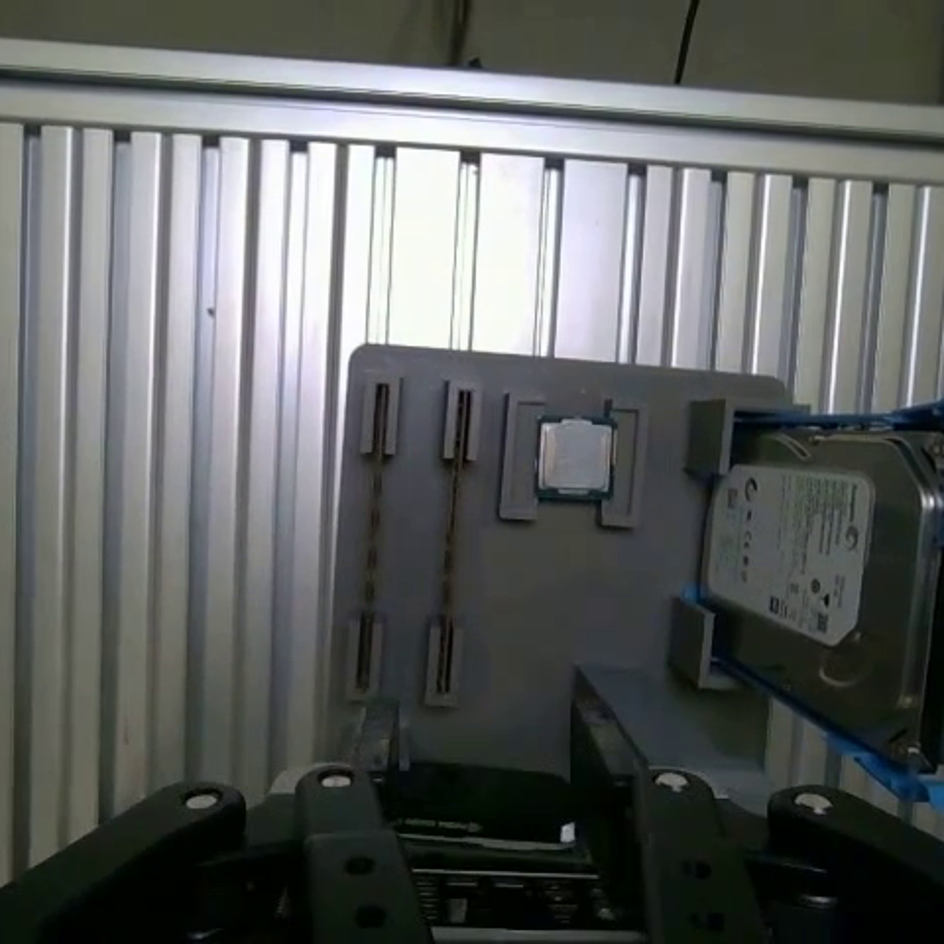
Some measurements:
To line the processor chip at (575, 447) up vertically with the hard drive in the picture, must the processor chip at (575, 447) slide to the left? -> No.
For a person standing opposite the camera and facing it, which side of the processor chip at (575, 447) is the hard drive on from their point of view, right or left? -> Left.
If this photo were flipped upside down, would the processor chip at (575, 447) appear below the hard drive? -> Yes.
